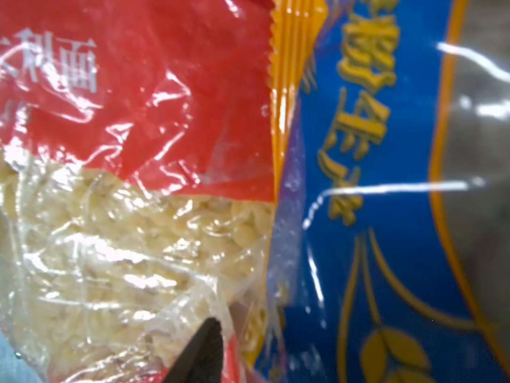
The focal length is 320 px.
Is the red bag at 107,25 within a radius of 5 centimetres around the gripper fingertips? True or false? False.
